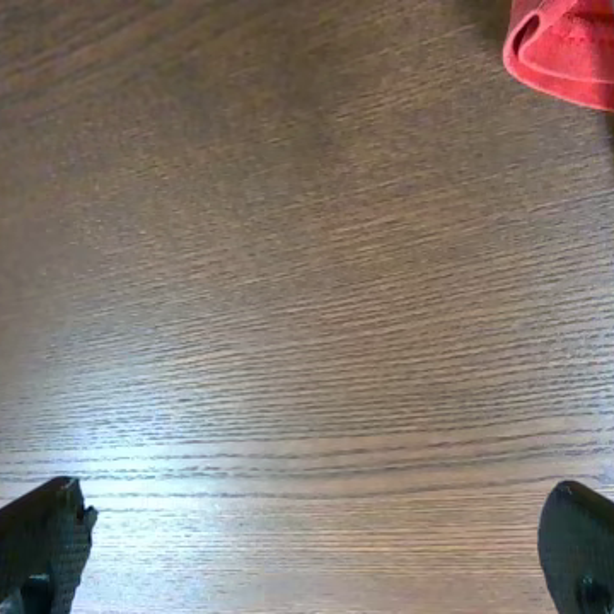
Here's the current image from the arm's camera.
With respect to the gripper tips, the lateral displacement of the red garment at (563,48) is 6.1 cm to the right.
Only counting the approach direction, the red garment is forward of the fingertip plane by 7.8 cm.
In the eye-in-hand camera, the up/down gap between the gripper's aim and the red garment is 7.2 cm up.
